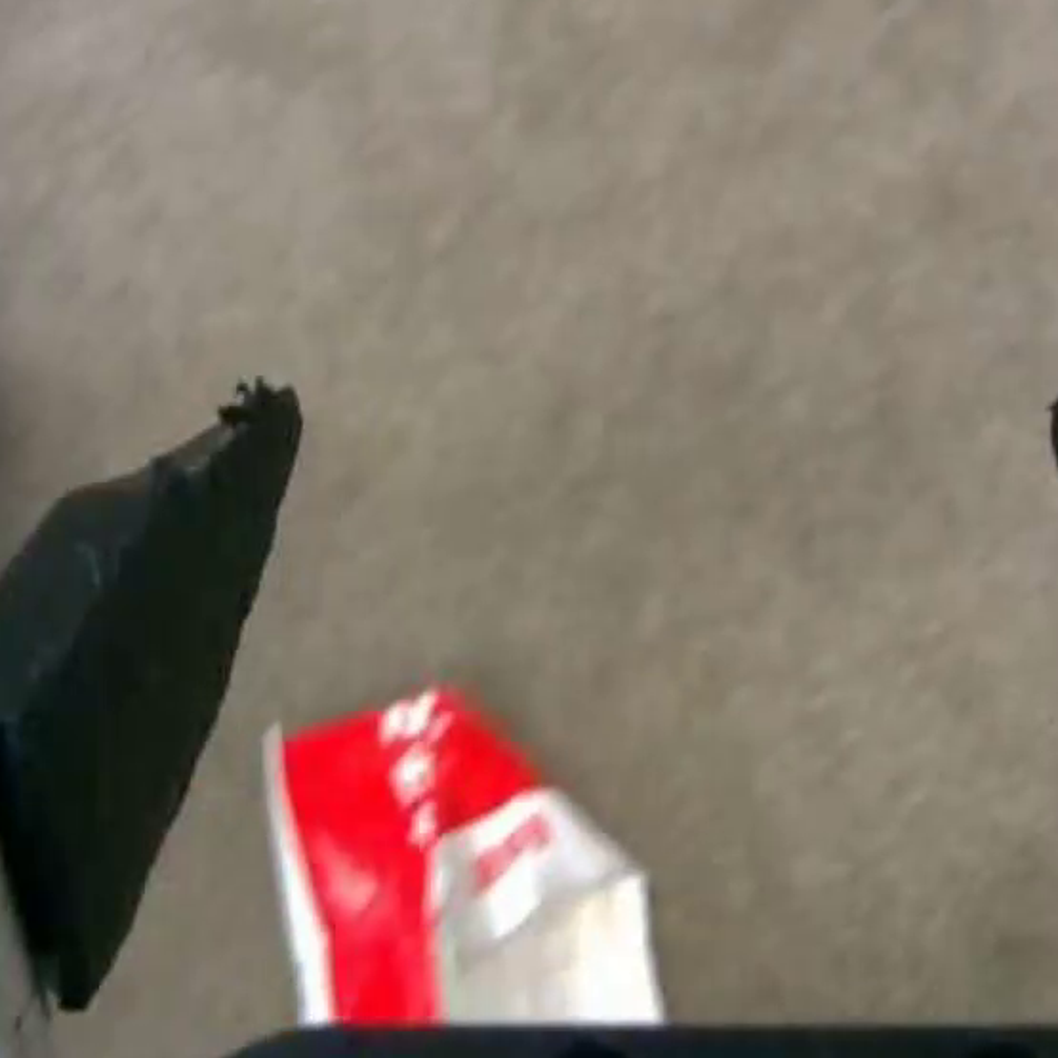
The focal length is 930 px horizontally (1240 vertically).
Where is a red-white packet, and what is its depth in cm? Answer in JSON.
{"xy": [452, 891], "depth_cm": 24.4}
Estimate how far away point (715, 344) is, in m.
0.299
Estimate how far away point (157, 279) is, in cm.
32.6
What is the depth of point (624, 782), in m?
0.267
